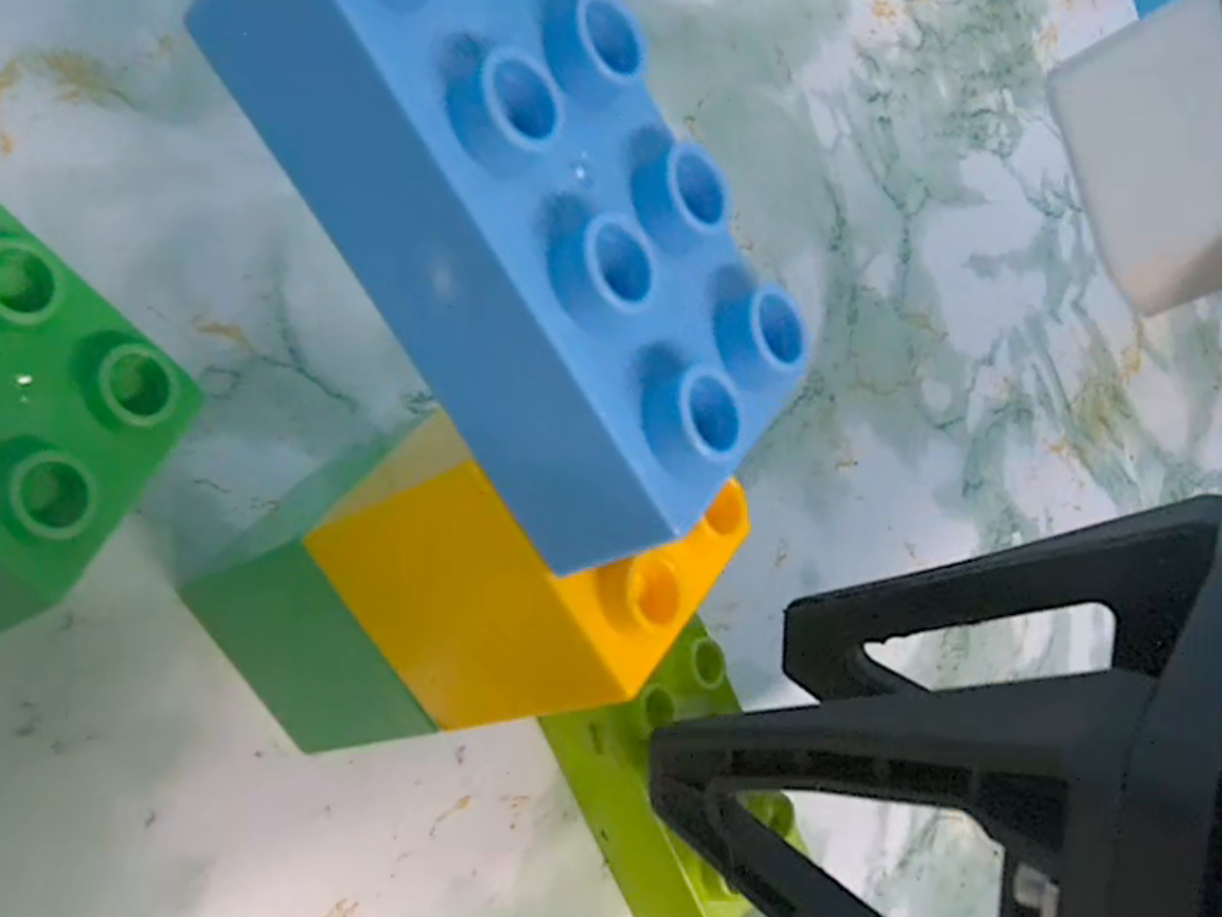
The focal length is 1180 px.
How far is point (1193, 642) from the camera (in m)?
0.149
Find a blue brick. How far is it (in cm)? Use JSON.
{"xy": [504, 158], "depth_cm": 10.3}
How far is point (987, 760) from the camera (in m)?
0.140
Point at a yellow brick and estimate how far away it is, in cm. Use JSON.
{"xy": [467, 623], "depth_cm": 14.1}
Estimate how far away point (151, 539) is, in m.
0.178
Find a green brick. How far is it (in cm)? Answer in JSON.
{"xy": [291, 660], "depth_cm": 17.0}
